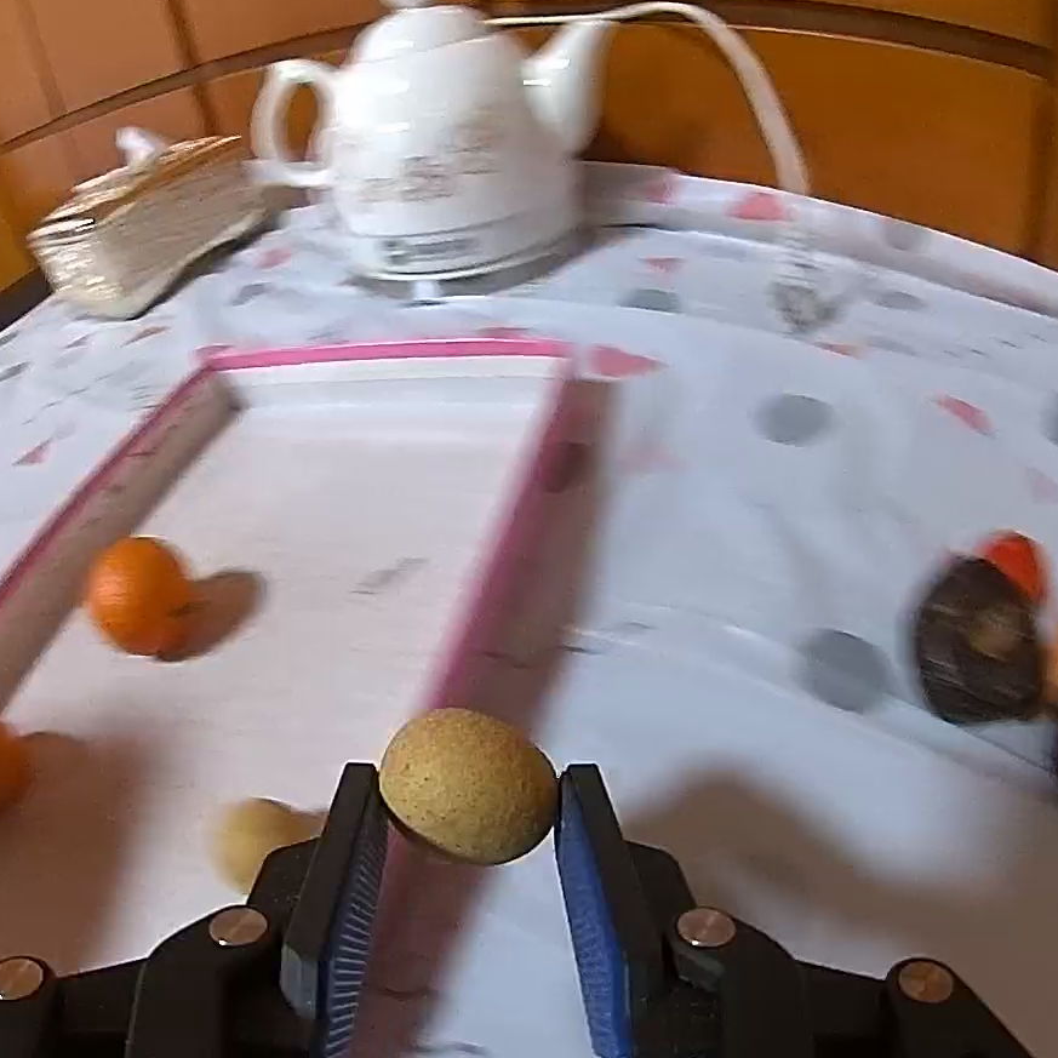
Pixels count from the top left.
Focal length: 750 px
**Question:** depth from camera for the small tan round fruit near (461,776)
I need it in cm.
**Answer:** 11.4 centimetres

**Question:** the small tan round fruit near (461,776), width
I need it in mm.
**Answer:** 29 millimetres

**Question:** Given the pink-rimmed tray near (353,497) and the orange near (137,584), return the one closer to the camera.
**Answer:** The orange

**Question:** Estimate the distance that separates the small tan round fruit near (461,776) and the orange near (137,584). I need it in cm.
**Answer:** 15.2 centimetres

